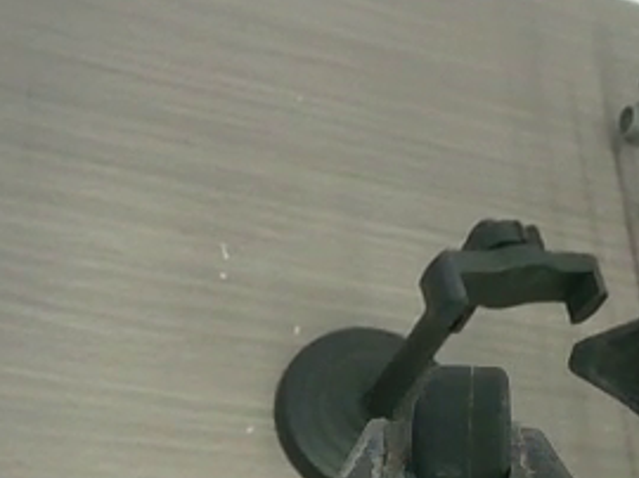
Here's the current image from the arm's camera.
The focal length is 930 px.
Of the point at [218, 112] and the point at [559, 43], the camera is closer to the point at [218, 112].
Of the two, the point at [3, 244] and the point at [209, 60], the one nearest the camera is the point at [3, 244].
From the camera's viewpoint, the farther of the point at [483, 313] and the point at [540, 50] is the point at [540, 50].
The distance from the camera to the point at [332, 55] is 28.2 inches.
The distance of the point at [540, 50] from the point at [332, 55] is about 7.6 inches.
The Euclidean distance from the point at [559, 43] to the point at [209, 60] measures 12.2 inches.
